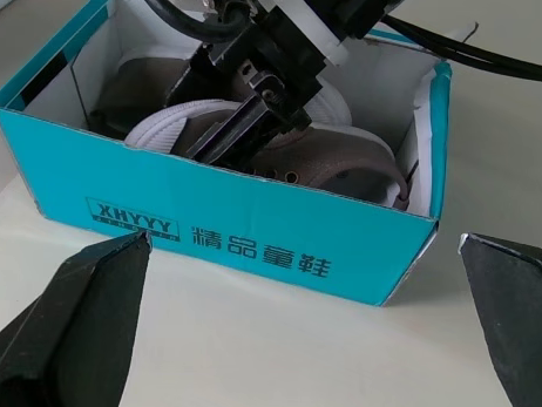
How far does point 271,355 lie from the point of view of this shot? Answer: 22.4 centimeters
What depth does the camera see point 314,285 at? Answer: 24.8 centimeters
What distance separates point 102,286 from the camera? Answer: 7.4 centimeters
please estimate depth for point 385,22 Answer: 25.4 centimeters
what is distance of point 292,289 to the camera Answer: 25.0 centimeters
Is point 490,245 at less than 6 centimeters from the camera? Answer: No
